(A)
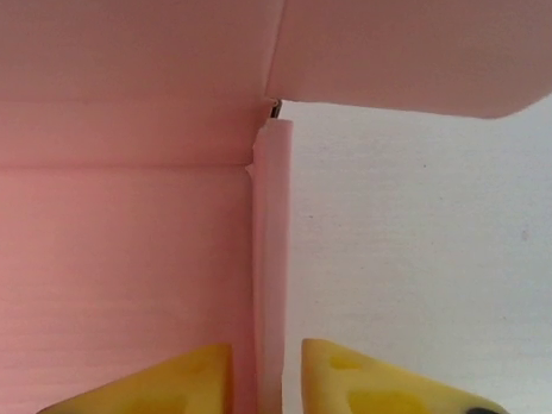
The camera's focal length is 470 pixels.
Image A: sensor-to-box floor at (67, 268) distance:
11.2 cm
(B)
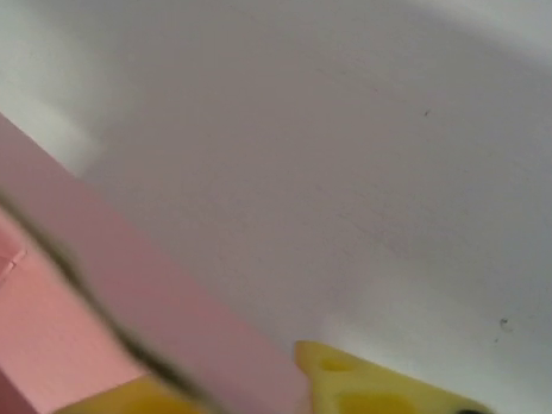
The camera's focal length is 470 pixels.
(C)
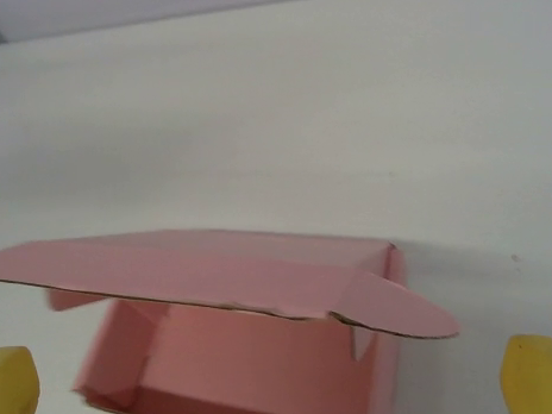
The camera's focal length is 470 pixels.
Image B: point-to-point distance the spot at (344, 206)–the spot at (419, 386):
13.6 cm
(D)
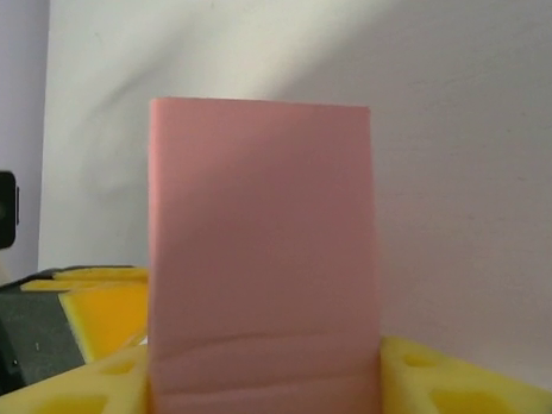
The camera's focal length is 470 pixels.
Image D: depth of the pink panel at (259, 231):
8.1 cm
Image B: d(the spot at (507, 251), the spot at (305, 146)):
9.6 cm
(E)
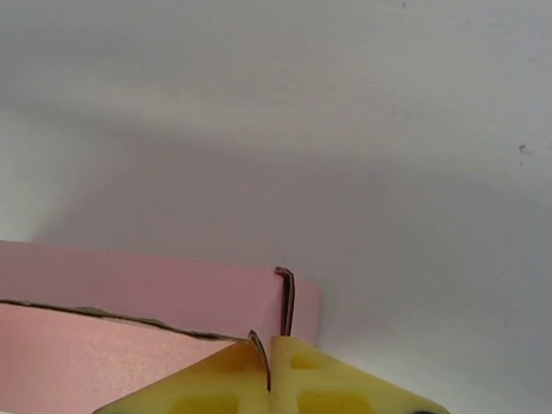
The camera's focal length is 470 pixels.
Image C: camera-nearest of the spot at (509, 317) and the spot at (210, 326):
The spot at (509, 317)
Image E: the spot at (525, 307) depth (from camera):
19.4 cm
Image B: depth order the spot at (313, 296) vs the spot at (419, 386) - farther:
The spot at (313, 296)
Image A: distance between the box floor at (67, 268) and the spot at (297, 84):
7.2 cm
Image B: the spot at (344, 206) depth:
20.7 cm
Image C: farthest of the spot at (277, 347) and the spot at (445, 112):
The spot at (445, 112)
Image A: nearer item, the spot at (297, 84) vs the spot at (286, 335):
The spot at (297, 84)
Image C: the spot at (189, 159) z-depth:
38.6 cm
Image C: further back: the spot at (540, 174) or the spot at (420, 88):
The spot at (420, 88)
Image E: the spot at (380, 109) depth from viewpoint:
22.4 cm
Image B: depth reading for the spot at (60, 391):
19.9 cm
